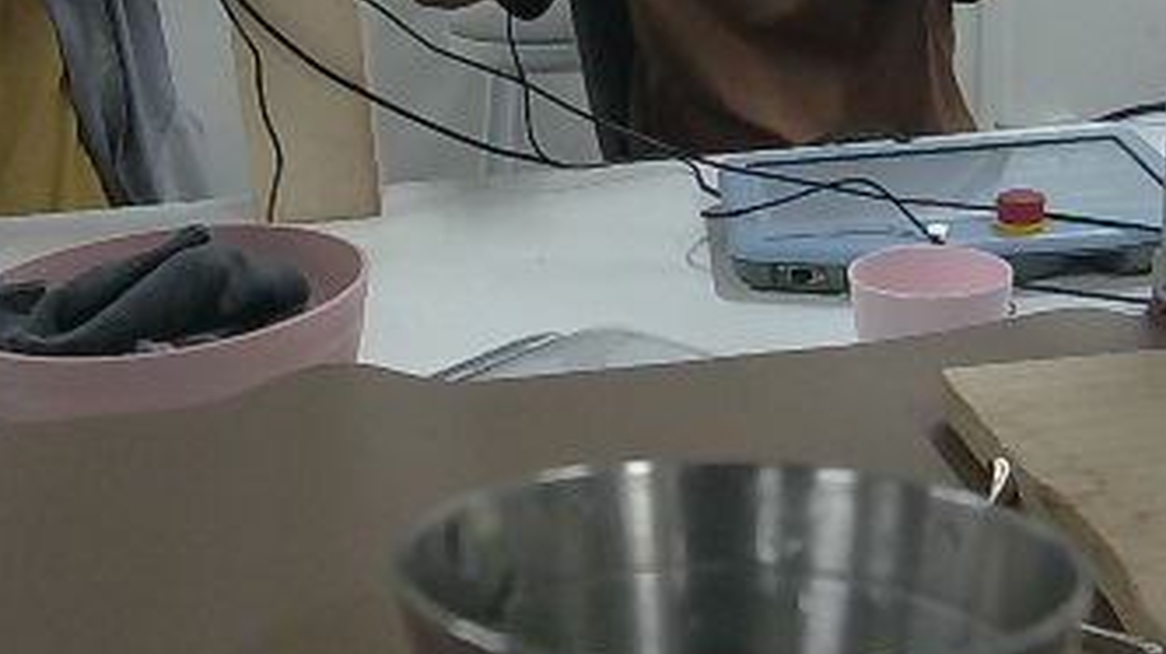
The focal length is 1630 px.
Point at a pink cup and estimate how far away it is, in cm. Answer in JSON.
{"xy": [908, 288], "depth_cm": 79.2}
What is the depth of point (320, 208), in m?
1.201
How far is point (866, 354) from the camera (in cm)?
61.1
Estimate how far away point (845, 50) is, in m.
1.640
